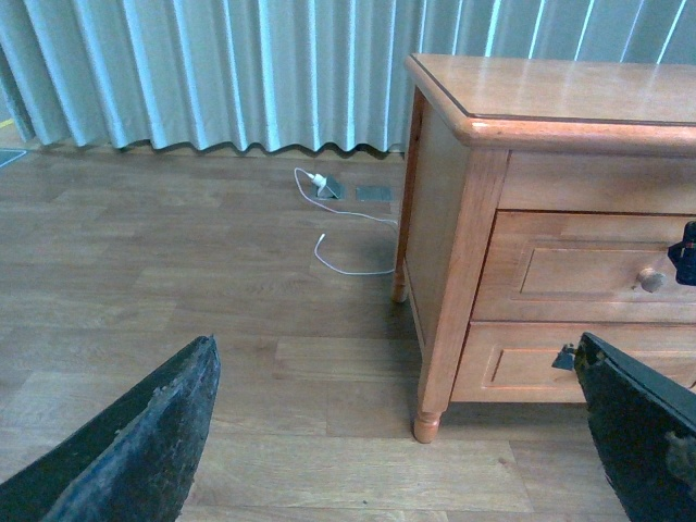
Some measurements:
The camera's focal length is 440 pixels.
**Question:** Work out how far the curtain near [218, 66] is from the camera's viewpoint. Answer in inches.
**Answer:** around 61 in

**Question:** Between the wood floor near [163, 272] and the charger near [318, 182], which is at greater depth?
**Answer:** the charger

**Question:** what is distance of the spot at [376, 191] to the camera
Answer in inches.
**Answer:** around 58 in

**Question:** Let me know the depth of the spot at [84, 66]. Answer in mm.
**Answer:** around 1549 mm

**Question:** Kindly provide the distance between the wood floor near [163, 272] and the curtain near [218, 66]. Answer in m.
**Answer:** around 0.89 m

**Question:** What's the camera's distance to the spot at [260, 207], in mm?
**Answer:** around 1342 mm

